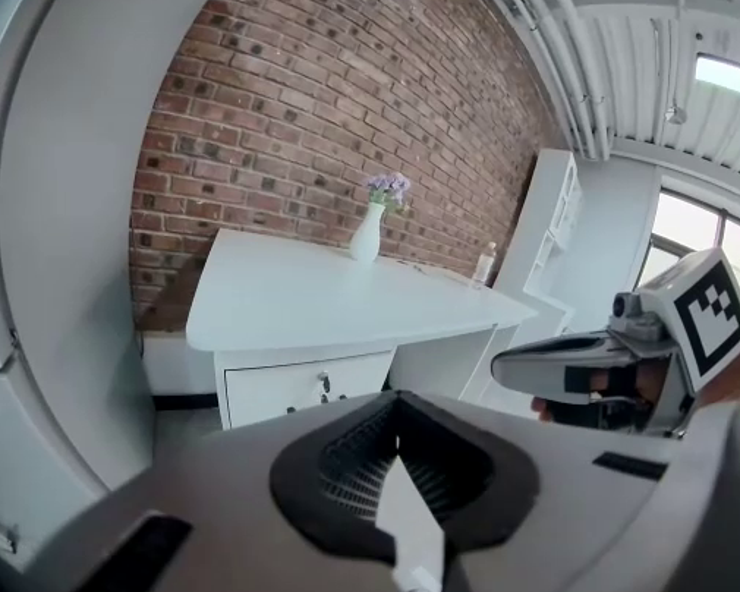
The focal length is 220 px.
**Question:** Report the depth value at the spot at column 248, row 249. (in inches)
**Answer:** 19.9 inches.

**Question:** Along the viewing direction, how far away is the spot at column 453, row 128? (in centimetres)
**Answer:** Depth: 88.1 centimetres.

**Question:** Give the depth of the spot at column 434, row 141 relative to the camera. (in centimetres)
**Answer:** I'd estimate 86.9 centimetres.

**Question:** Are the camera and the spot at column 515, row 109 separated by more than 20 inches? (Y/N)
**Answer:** Y.

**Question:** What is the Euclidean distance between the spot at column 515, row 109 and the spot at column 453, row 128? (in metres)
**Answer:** Approximately 0.705 metres.

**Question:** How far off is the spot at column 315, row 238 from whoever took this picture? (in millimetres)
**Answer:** Roughly 814 millimetres.

